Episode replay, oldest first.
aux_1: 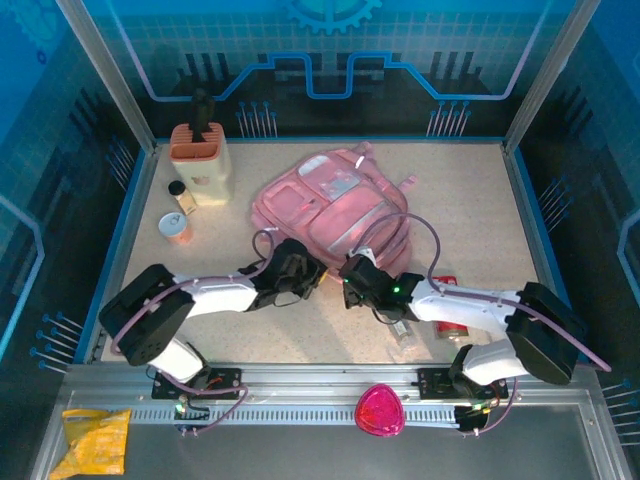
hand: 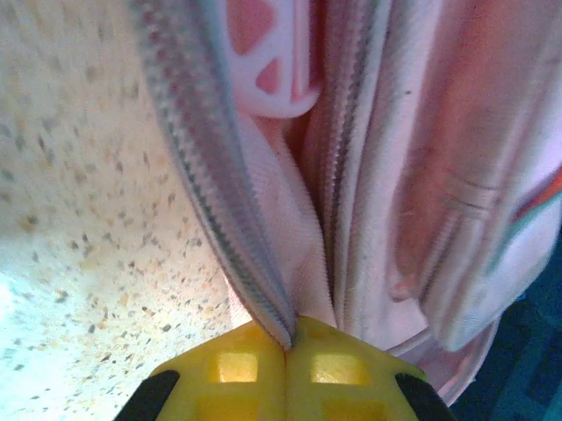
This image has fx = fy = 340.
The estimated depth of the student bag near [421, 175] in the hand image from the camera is 9.8 centimeters.
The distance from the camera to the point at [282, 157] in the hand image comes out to 9.1 centimeters.
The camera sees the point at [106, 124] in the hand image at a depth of 8.4 centimeters.
